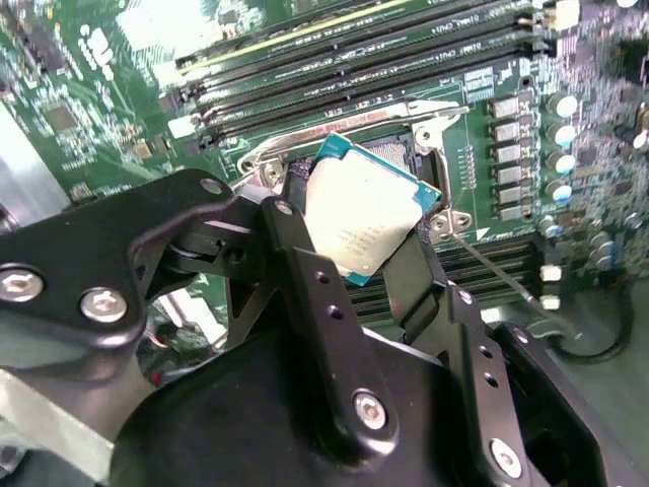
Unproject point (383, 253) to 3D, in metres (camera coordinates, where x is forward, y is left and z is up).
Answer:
(0.158, -0.024, -0.005)

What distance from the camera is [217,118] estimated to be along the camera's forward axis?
17.4 centimetres

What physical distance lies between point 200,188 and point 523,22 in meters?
0.134

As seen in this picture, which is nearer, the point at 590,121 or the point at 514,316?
the point at 590,121

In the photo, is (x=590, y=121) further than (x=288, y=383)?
Yes

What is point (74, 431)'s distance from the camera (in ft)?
0.184

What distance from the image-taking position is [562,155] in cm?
17.4

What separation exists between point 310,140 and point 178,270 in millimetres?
99

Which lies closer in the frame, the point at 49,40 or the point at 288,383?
the point at 288,383

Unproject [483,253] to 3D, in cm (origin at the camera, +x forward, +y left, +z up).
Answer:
(21.0, -8.4, -0.6)

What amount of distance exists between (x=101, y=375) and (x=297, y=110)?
5.41 inches

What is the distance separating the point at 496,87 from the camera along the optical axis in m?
0.166

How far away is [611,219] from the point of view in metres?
0.199

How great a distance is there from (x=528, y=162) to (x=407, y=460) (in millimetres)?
160

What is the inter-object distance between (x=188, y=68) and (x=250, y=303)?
112mm

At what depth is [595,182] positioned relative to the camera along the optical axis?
0.618 feet

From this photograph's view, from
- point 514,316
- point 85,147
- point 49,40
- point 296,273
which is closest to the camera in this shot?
point 296,273

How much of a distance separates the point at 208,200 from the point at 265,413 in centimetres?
5.6

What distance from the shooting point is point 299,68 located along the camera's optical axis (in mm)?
162

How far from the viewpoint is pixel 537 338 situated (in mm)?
210

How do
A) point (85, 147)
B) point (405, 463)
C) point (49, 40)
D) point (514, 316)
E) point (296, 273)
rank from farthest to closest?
point (514, 316), point (85, 147), point (49, 40), point (296, 273), point (405, 463)

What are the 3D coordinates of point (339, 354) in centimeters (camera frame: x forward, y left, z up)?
(6.9, -0.3, -2.0)

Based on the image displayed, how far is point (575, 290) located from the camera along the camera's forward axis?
225mm
